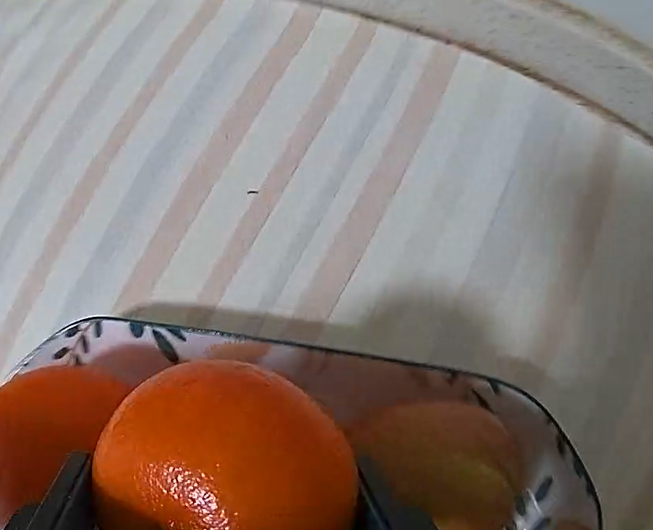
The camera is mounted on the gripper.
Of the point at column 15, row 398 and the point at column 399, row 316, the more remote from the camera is the point at column 399, row 316.
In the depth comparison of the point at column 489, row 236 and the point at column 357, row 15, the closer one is the point at column 489, row 236.
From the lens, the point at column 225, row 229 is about 22.2 cm away.
